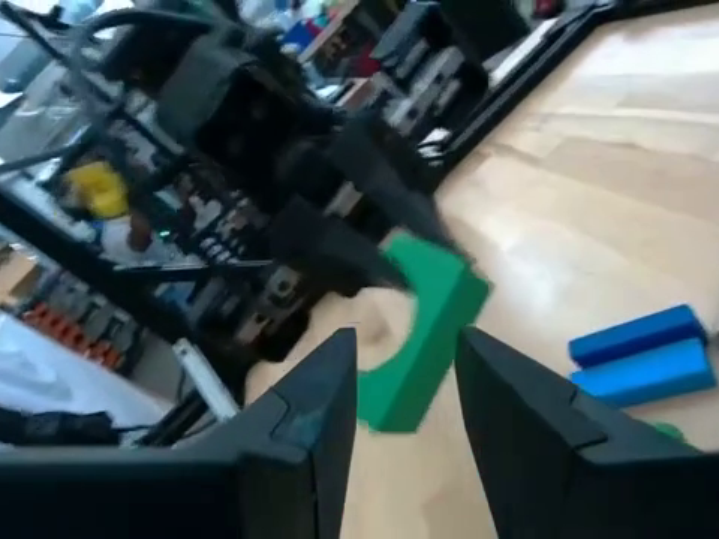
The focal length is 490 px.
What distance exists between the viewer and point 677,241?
33.0cm

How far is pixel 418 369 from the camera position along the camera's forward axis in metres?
0.152

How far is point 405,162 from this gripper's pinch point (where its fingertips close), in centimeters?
12.8

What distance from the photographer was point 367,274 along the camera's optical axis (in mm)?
190

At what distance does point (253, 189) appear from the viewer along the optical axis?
22.4cm

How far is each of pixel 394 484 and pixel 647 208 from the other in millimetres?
288

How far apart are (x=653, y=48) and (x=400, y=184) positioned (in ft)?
1.608

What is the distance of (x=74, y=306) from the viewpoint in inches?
137.31

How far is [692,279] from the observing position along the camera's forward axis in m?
0.302

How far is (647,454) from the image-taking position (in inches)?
2.13

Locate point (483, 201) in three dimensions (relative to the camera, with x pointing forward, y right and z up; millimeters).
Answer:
(569, 145, 80)

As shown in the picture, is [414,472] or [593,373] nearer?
[593,373]

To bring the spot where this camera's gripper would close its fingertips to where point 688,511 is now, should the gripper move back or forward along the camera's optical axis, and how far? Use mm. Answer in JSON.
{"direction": "back", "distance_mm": 65}

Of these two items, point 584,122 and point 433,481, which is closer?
point 433,481

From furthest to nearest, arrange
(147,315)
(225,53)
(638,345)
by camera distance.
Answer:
1. (147,315)
2. (638,345)
3. (225,53)

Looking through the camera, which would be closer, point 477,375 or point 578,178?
point 477,375

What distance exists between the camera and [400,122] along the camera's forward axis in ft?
0.747

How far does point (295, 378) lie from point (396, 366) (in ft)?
0.257

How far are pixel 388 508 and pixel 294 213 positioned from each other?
0.257m

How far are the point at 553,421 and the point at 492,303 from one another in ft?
1.230

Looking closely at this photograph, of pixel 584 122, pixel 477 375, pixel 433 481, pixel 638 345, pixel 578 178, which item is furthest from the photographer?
pixel 584 122

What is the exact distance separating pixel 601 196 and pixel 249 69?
0.340 metres

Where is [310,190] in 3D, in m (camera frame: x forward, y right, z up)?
(0.222, -0.022, 0.036)

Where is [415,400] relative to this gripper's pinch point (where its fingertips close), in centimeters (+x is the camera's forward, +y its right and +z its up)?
(4.6, 0.6, -2.3)

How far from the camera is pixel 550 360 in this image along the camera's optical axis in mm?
343

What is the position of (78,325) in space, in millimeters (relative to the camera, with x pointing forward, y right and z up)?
(3441, -1988, -398)

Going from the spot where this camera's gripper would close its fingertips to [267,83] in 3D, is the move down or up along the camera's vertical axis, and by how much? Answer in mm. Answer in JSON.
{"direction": "up", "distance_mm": 98}
